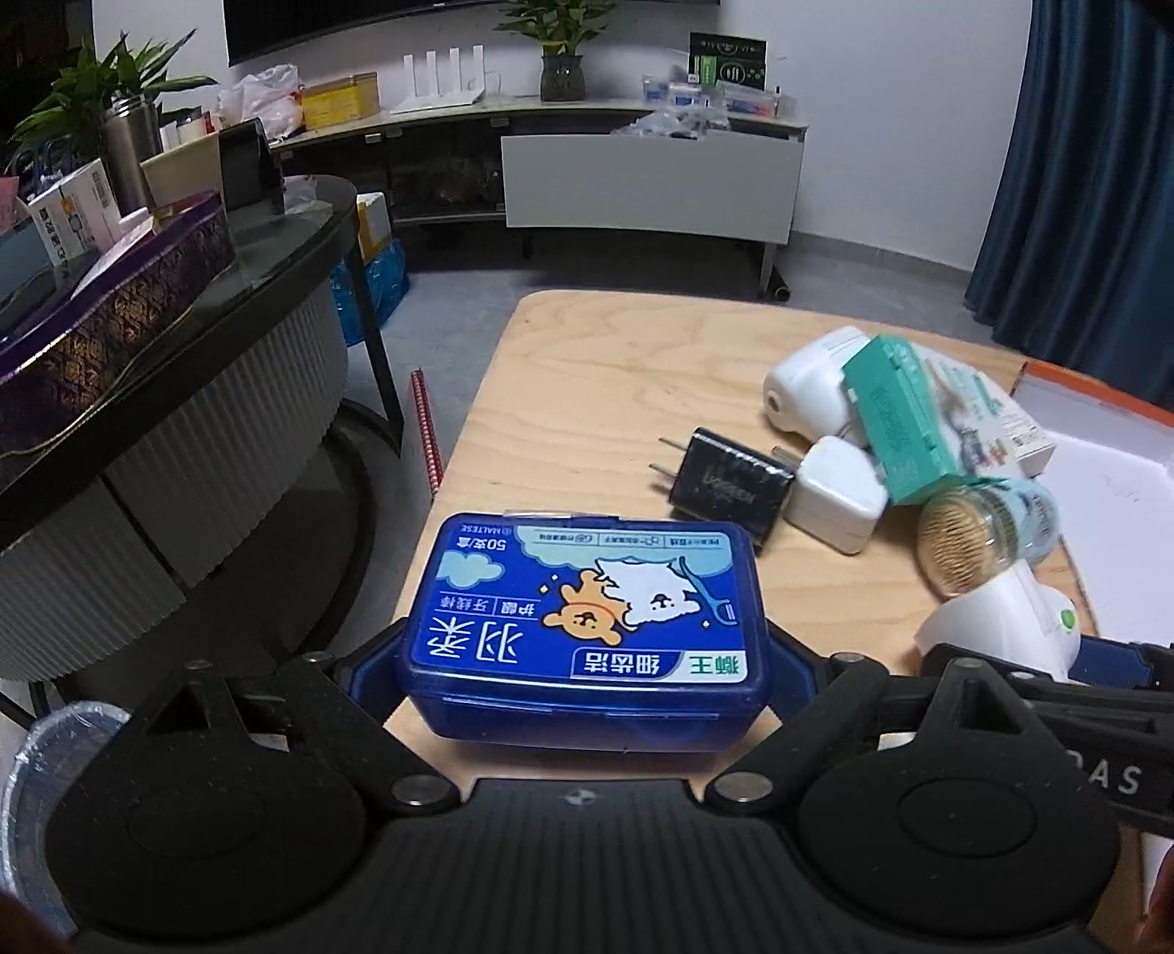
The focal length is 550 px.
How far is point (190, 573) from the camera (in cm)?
36.8
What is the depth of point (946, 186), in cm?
118.9
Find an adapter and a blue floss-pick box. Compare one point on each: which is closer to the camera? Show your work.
Adapter: at (723, 478), depth ≈ 21.6 cm
Blue floss-pick box: at (609, 634), depth ≈ 12.0 cm
Compare the depths: 12.0 < 21.6
Closer: blue floss-pick box
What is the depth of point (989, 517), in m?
0.176
